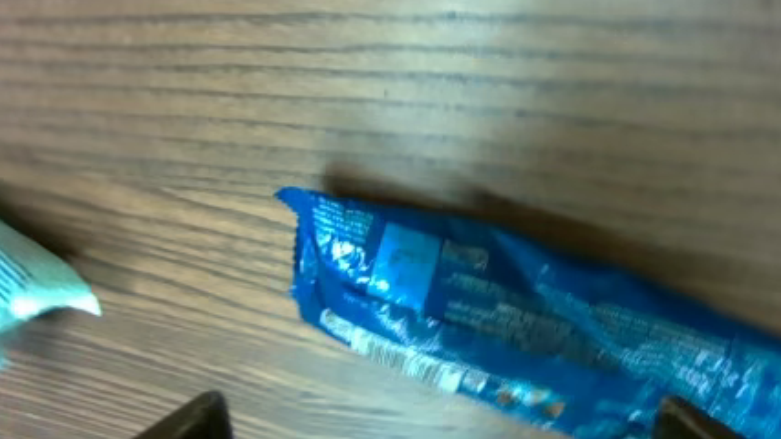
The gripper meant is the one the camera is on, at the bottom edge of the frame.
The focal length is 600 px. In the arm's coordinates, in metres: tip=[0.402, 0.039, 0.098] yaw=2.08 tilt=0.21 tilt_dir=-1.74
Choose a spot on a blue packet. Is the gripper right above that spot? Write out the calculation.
Blue packet: pixel (525, 328)
Where the gripper would land: (484, 248)
Gap right in the image: about 0.013 m
Gap up in the image: about -0.020 m
Image right, in the arm's axes = (cos(yaw), sin(yaw)) = (cos(2.08), sin(2.08)) = (-0.487, 0.873)
Image up, in the arm's axes = (-sin(yaw), cos(yaw)) = (-0.873, -0.487)
Move = gap right * image right + gap up * image up = 0.013 * (-0.487, 0.873) + (-0.020) * (-0.873, -0.487) = (0.011, 0.021) m
Target = tip + move = (0.402, 0.039) + (0.011, 0.021) = (0.413, 0.060) m
Distance to move = sqrt(0.011^2 + 0.021^2) = 0.024 m
Lined up (within 0.02 m)? 0.024 >= 0.02, so no
